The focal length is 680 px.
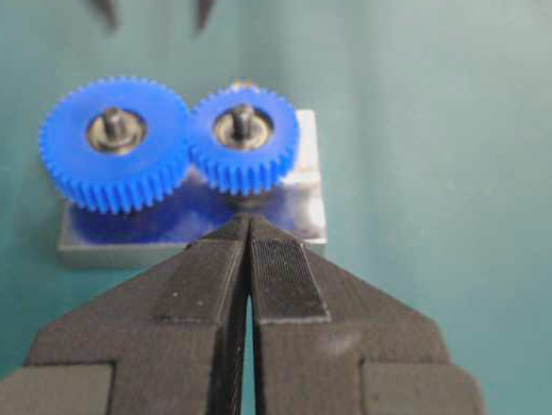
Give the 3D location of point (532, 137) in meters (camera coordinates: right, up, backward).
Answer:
(0.170, 0.046, -0.452)

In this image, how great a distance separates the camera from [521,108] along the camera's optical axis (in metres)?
0.468

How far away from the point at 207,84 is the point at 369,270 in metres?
0.185

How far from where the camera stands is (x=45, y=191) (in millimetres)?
425

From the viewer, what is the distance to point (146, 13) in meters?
0.529

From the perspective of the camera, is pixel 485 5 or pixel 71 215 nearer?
pixel 71 215

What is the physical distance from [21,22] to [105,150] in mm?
230

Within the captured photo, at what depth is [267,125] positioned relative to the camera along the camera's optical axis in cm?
37.5

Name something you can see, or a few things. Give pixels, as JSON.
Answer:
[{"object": "grey ring", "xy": [97, 133]}]

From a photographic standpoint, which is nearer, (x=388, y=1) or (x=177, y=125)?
(x=177, y=125)

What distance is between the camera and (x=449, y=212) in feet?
1.365

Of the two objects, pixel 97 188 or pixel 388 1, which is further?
pixel 388 1

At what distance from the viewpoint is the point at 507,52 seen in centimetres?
50.1

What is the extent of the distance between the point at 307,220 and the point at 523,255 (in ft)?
0.422

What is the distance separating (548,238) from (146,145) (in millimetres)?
241

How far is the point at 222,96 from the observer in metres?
0.384

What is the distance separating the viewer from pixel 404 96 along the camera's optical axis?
1.556ft

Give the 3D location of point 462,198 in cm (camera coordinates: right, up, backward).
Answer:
(11.6, 0.6, -42.2)
